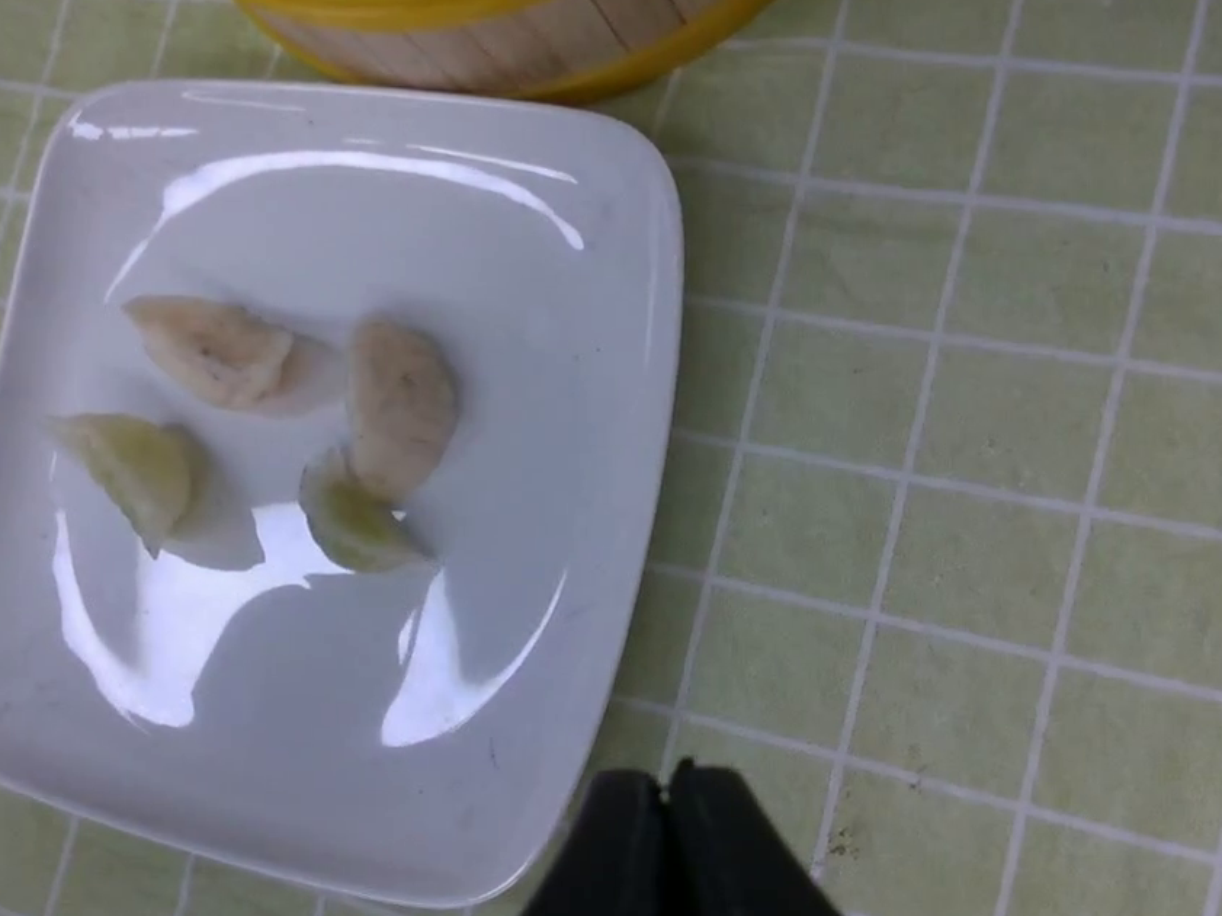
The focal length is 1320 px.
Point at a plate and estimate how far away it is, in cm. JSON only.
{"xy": [310, 718], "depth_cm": 40.4}
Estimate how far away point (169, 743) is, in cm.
42.0
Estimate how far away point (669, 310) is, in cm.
36.8
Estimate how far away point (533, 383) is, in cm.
39.5
